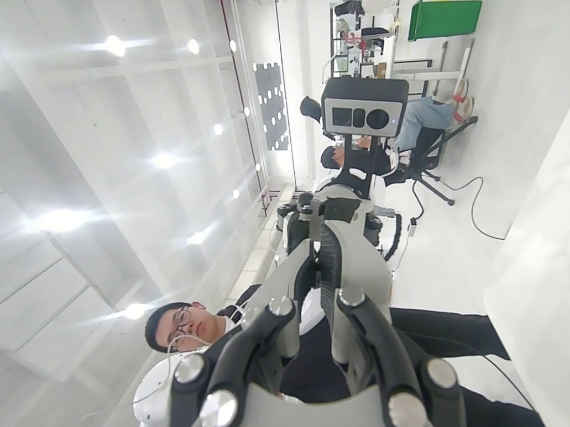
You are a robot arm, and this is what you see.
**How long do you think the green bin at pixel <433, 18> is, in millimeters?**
491 millimeters

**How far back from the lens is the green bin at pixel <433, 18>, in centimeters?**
184.2 centimeters

